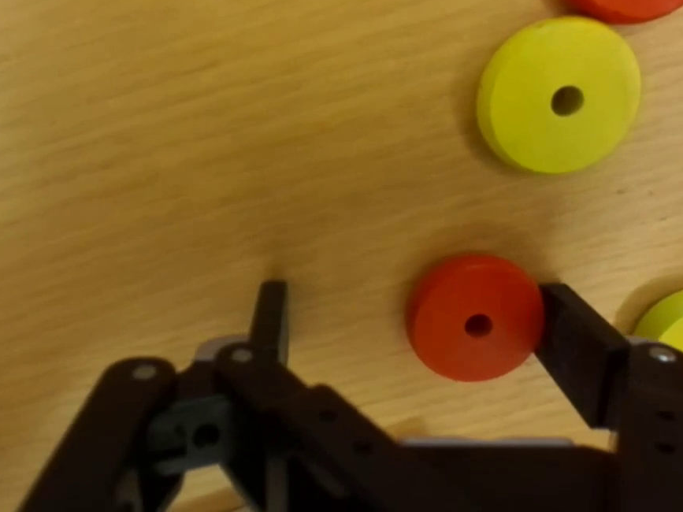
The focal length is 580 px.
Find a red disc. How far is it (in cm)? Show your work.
Position in the image: (476, 306)
Edges: (408, 318), (543, 318)
Apparent span = 543 - 408 = 135 px
Actual span ≈ 3.6 cm
Depth = focal length · actual span / apparent span = 580 · 3.6 / 135 = 15.5 cm
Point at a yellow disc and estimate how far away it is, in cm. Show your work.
Position in the image: (560, 89)
Edges: (478, 94), (640, 94)
Apparent span = 640 - 478 = 162 px
Actual span ≈ 3.6 cm
Depth = focal length · actual span / apparent span = 580 · 3.6 / 162 = 12.9 cm
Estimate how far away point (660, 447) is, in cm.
8.6
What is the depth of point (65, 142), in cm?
14.5
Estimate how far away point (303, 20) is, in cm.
13.5
